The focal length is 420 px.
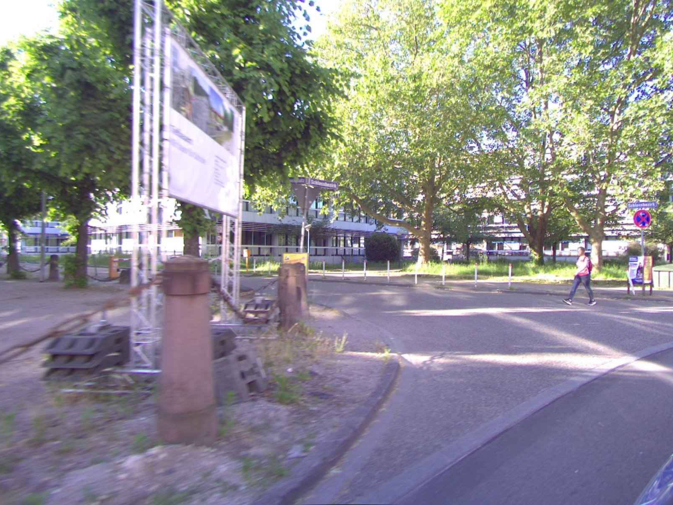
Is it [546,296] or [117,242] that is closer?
[546,296]

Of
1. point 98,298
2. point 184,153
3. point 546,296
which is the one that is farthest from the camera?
point 546,296

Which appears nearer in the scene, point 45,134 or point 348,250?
point 45,134

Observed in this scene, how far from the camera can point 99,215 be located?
1420cm

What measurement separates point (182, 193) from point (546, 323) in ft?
23.7

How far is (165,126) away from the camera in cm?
404

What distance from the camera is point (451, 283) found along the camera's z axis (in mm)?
16745

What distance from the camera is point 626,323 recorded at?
808 cm

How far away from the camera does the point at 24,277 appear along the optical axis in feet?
61.0

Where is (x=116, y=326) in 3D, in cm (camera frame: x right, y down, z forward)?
(-382, 124, 742)

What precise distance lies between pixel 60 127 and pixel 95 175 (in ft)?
3.19

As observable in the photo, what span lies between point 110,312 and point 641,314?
11.6 meters

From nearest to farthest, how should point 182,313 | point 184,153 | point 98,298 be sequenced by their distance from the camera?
point 184,153, point 182,313, point 98,298

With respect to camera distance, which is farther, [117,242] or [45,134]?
[117,242]

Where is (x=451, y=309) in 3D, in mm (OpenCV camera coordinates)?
(2793, 1341, 10030)

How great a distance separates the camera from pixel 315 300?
1249 cm

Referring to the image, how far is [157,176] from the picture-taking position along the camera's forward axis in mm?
3954

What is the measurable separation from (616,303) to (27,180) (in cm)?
1697

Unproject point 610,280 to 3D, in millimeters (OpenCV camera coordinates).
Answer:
(11627, 1129, 17289)

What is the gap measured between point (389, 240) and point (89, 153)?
36799mm

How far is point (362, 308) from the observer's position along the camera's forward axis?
1049 cm

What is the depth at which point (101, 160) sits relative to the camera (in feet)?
23.7

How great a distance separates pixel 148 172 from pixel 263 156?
573 centimetres
